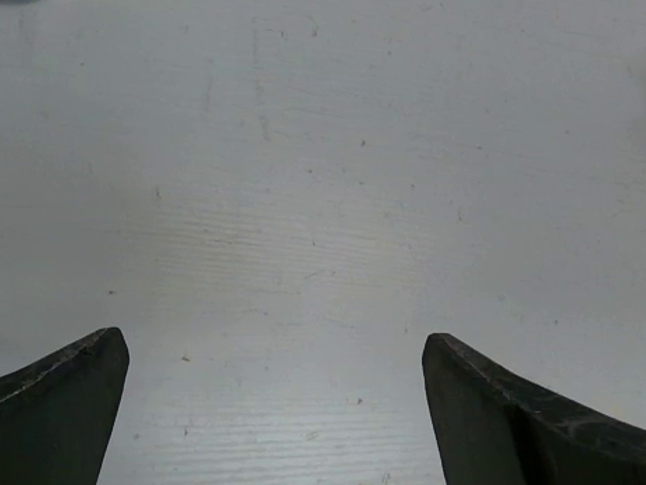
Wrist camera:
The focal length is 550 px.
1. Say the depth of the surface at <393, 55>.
approx. 31.0 cm
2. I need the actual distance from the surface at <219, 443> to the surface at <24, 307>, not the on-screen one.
approx. 11.2 cm
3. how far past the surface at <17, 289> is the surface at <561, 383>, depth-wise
approx. 8.9 cm
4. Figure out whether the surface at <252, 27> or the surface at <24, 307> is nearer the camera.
the surface at <24, 307>
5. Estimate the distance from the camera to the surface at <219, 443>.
approx. 26.2 cm
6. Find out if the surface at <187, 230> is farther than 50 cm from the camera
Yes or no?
no
